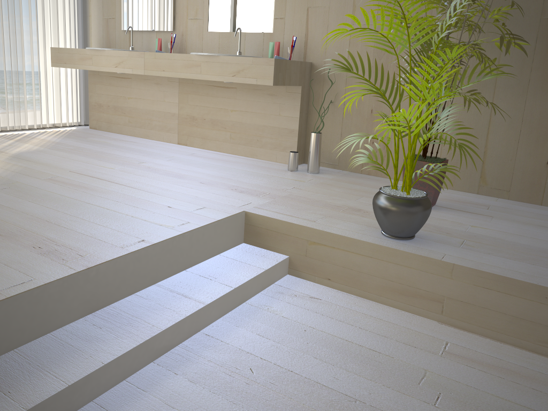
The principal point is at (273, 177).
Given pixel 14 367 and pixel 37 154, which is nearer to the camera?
pixel 14 367

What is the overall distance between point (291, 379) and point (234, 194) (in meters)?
1.31

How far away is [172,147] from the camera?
406 centimetres

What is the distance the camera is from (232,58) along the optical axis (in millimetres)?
3278

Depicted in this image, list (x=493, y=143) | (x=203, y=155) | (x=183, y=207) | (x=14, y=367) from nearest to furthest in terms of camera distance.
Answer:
(x=14, y=367)
(x=183, y=207)
(x=493, y=143)
(x=203, y=155)

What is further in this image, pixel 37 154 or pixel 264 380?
pixel 37 154

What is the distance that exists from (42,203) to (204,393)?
1365 mm

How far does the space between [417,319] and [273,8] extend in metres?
2.61

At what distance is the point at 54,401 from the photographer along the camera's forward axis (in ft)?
4.12

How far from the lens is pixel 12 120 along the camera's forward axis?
13.8 ft

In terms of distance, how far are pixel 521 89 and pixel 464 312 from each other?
1.61m

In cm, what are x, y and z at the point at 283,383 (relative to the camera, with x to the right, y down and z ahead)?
(3, 65, 150)

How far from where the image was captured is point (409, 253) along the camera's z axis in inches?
77.4

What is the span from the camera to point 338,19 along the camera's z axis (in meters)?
3.39

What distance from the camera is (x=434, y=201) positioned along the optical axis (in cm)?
267

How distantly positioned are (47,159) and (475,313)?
283 cm

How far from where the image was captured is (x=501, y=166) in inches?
117

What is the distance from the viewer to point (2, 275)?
1523 millimetres

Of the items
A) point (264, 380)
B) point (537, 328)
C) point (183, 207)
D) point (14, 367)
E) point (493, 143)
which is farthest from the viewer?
point (493, 143)

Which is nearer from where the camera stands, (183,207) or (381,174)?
(183,207)

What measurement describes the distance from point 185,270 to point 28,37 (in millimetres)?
3251

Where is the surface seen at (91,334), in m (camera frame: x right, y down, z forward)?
(-0.59, 0.51, 1.53)

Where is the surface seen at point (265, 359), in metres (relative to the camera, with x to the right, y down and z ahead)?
(-0.03, 0.62, 1.62)
